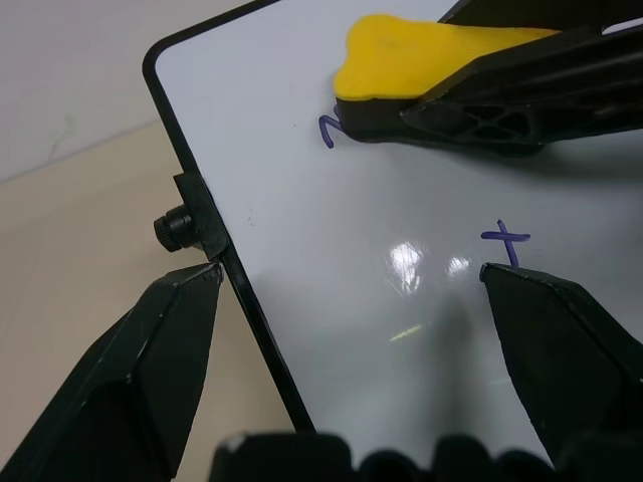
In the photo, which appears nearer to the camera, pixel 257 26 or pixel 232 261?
pixel 232 261

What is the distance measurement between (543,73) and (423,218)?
0.05 m

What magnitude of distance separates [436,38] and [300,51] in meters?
0.05

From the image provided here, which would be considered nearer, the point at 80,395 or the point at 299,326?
the point at 80,395

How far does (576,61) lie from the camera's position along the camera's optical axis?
86 mm

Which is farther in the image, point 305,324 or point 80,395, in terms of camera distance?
point 305,324

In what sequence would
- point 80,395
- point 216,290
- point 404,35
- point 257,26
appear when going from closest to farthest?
point 80,395 → point 216,290 → point 404,35 → point 257,26

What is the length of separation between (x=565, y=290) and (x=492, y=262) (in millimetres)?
47

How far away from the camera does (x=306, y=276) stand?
0.12m

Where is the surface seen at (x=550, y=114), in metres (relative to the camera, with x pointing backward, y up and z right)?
(-0.094, 0.031, 0.055)

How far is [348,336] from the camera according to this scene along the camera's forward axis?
0.12 metres

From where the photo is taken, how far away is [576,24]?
112 millimetres

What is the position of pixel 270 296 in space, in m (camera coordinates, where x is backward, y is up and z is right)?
(-0.122, -0.016, -0.015)

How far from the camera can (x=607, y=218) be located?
0.406ft

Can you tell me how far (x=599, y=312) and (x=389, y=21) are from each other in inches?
4.11

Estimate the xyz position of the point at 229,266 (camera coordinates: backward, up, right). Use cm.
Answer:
(-12.5, -0.7, -2.9)

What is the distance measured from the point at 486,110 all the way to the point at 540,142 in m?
0.02

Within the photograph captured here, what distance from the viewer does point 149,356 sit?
0.208ft

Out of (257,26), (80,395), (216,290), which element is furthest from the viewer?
(257,26)

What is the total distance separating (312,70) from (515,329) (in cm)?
11.2

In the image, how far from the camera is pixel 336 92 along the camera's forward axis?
0.12 m

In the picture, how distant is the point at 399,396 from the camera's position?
0.11 metres

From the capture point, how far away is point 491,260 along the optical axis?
0.400ft
